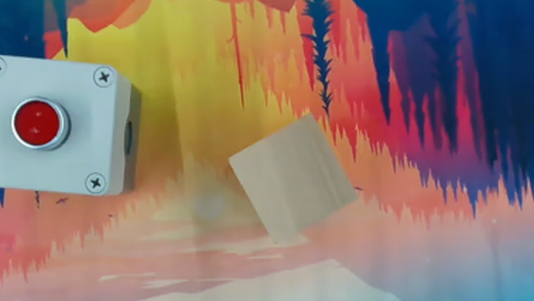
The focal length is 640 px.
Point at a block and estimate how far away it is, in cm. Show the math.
Pixel: (290, 171)
Edges: (269, 136), (317, 221)
Apparent span = √((317 − 269)² + (221 − 136)²) = 98 px
Real span ≈ 5.9 cm
Distance from the camera = focal length × real span ÷ apparent span = 640 × 5.9 ÷ 98 = 38.5 cm
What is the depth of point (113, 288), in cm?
44.2
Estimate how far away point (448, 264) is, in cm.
44.5
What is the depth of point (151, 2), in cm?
43.7
